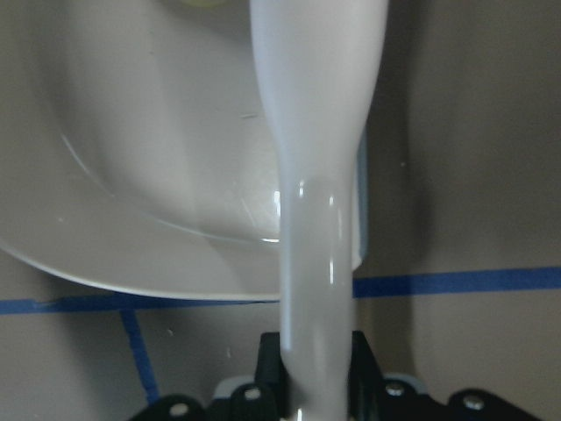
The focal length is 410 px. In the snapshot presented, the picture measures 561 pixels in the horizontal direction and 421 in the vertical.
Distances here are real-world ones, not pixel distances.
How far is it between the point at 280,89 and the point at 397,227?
0.278ft

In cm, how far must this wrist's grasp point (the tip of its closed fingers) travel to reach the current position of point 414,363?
6.3

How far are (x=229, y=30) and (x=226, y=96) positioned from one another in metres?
0.027

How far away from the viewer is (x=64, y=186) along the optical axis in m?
0.202

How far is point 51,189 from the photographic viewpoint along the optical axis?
0.199 metres

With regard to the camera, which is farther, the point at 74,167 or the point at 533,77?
the point at 74,167

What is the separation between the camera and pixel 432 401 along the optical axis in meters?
0.112

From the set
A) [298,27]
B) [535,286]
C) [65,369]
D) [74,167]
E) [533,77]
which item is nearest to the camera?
[298,27]

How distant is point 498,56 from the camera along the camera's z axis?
15.0 centimetres

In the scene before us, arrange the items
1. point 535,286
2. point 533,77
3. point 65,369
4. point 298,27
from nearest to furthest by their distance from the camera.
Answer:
point 298,27 < point 533,77 < point 535,286 < point 65,369

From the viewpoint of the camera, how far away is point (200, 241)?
0.199 m

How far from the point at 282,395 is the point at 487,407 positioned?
0.060 meters

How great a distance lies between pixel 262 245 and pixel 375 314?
2.46 inches

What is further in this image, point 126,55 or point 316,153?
point 126,55

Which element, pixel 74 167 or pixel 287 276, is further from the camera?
pixel 74 167

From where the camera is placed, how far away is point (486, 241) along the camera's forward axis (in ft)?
0.557

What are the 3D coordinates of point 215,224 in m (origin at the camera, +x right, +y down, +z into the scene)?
(-0.034, 0.008, 0.197)

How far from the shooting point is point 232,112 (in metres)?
0.180

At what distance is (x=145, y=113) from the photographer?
19.0 centimetres

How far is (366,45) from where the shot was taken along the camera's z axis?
0.123 metres

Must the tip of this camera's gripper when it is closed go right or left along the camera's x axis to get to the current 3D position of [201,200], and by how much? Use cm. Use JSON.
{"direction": "left", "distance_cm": 5.2}

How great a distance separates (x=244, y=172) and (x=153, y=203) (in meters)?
0.052

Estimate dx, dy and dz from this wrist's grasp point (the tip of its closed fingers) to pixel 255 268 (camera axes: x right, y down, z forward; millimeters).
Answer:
(-25, -32, 30)

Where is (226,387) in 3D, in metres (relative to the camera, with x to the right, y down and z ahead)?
(-0.017, 0.051, 0.116)

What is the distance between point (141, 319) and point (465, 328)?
6.66 inches

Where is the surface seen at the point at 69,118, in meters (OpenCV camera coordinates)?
(-0.107, -0.044, 0.201)

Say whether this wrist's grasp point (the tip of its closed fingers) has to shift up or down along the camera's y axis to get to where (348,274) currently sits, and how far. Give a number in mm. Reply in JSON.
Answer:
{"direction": "up", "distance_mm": 38}
